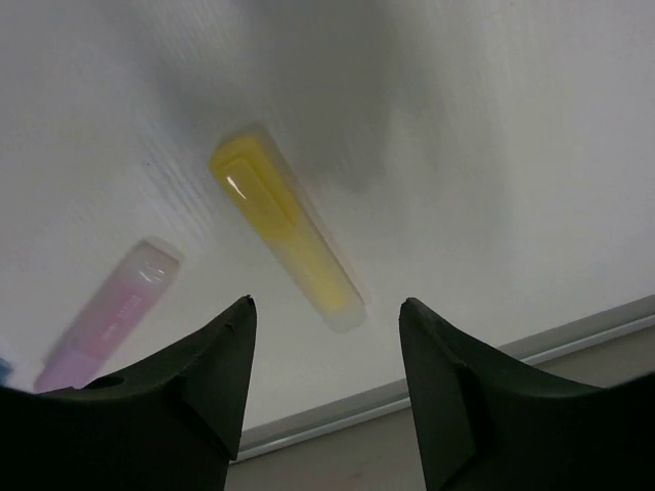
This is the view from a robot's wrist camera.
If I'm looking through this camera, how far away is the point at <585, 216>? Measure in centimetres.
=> 19.9
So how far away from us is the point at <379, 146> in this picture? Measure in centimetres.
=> 17.6
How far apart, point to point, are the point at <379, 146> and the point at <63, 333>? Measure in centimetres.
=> 20.1
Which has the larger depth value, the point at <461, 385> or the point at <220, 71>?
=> point at <220, 71>
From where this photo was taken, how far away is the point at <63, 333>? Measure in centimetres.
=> 22.4
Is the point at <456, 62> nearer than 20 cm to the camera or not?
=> yes
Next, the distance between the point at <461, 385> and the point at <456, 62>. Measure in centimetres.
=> 13.0
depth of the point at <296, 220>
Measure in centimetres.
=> 18.6
